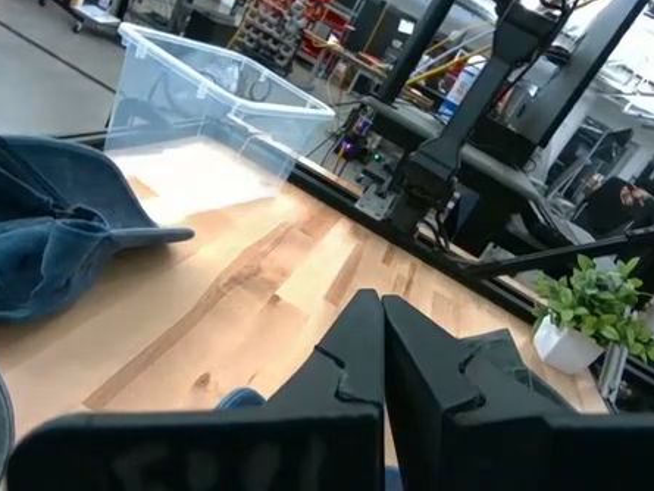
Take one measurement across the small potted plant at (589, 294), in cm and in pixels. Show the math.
True size: about 12.5 cm
Endpoints: (584, 255), (599, 354)
Size in the image = sqrt((599 - 584)^2 + (354 - 255)^2) = 100 px
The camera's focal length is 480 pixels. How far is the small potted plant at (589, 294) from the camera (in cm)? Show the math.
Depth = focal length * true size / size in the image = 480 * 12.5 / 100 = 60.0 cm
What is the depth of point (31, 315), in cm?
29.1
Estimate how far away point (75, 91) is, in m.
2.547
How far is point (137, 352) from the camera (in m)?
0.320
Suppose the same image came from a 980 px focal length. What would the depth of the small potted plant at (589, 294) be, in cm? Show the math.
Depth = focal length * true size / size in the image = 980 * 12.5 / 100 = 122.5 cm
